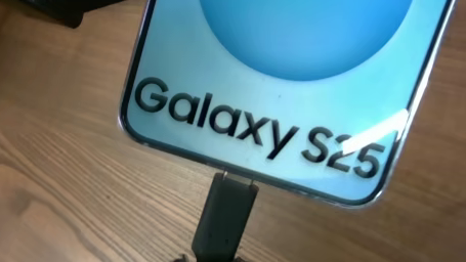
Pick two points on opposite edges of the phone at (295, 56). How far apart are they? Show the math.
True span ≈ 7.0 cm
Opposite edges: (145, 12), (422, 93)
Span in pixels = √((422 − 145)² + (93 − 12)²) = 289 px
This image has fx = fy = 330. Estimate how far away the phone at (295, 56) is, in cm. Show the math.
Depth = focal length × true span ÷ span in pixels = 330 × 7.0 ÷ 289 = 8.0 cm
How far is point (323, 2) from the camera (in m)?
0.079
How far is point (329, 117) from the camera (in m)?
0.080
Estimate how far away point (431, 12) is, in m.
0.078
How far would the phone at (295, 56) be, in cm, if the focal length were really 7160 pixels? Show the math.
Depth = focal length × true span ÷ span in pixels = 7160 × 7.0 ÷ 289 = 173.4 cm
